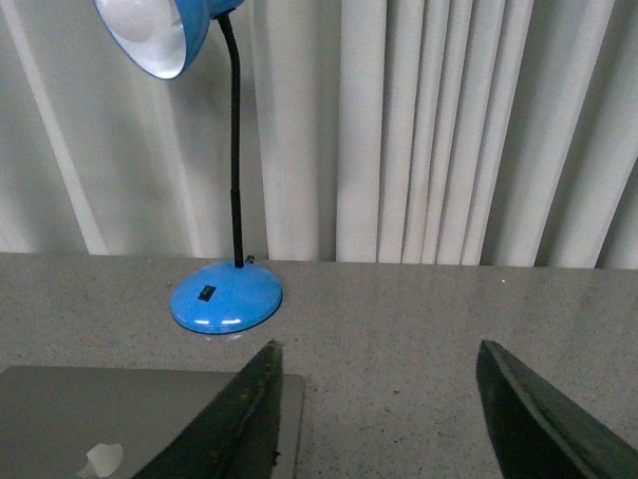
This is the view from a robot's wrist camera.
1. Say whether the laptop is left of the gripper. (Y/N)
Y
2. Would moving the gripper 9.9 inches in its pointing direction leave it still before the laptop? (Y/N)
N
3. In the robot's wrist image, does the tool tip move up or down to aim at the laptop?
Down
